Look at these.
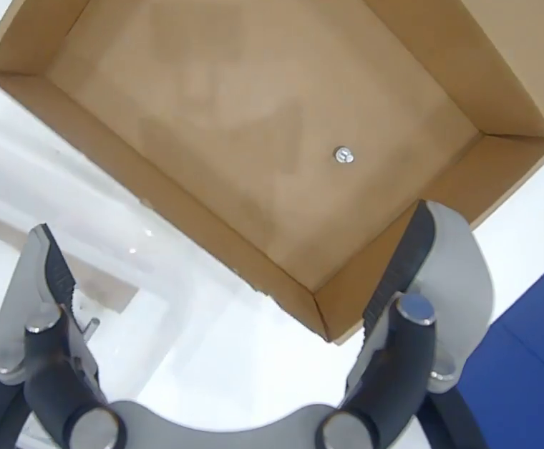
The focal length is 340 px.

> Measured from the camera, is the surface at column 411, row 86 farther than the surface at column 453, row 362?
yes
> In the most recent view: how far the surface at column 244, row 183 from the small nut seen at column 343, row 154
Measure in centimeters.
8.4 centimetres
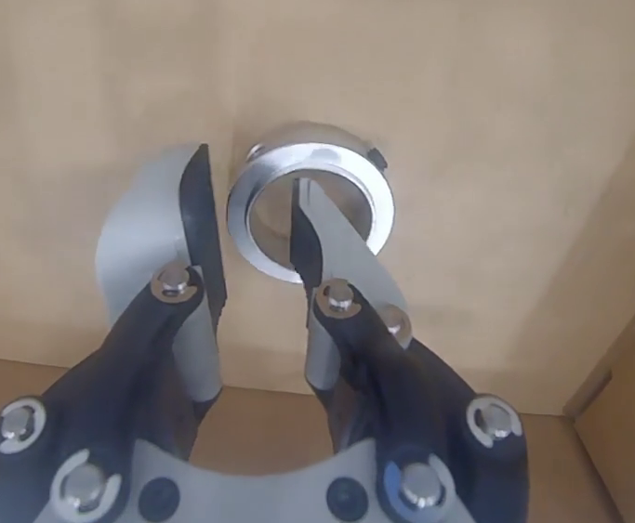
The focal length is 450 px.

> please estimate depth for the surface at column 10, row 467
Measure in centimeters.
Maybe 6.4 centimetres.
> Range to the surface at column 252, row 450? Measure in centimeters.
Around 18.2 centimetres.
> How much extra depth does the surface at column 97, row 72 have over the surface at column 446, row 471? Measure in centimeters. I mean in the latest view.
I'd say 4.3 centimetres.
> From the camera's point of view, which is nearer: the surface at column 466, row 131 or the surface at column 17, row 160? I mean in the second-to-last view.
The surface at column 17, row 160, I think.
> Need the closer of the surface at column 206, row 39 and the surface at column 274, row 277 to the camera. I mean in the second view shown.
That would be the surface at column 206, row 39.
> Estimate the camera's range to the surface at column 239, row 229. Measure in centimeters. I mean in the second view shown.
Roughly 13.6 centimetres from the viewpoint.
